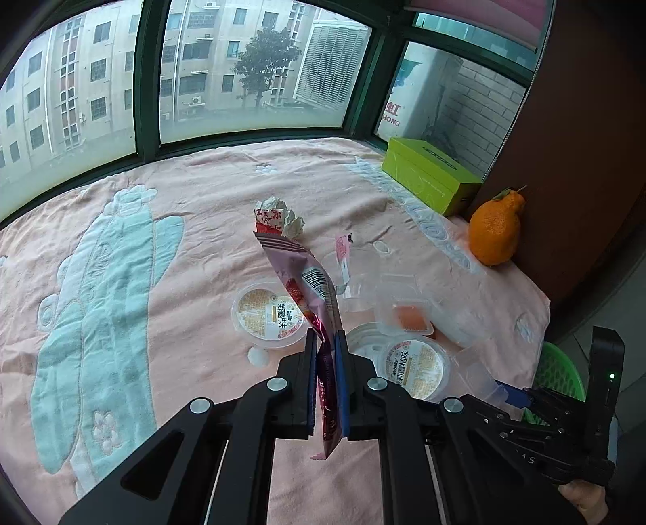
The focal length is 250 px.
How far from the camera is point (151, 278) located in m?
0.230

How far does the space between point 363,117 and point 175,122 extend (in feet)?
1.818

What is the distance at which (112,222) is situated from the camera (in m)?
0.265

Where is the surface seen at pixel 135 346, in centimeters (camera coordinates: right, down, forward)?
(-17.6, 6.7, 17.8)

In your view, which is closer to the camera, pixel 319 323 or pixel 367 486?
pixel 319 323

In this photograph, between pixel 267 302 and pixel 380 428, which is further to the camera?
pixel 267 302

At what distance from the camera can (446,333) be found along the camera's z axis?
26.2cm

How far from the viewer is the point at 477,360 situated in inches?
9.67

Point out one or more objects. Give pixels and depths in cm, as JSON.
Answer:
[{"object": "maroon snack wrapper", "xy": [311, 291], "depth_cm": 11.6}, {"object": "towel-covered table", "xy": [161, 242], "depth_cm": 26.8}, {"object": "crumpled paper", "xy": [278, 215], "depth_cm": 27.7}]

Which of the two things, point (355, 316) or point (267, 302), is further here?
point (355, 316)

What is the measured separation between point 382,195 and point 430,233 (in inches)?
4.56

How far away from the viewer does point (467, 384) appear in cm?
21.7

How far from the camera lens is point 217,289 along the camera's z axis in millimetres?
244

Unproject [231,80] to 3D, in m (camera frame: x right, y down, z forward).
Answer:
(-0.207, -0.439, 0.407)

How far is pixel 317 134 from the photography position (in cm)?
63.9

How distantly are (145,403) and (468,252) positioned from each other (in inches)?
20.30

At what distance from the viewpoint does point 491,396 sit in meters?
0.191

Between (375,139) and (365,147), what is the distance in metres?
0.141
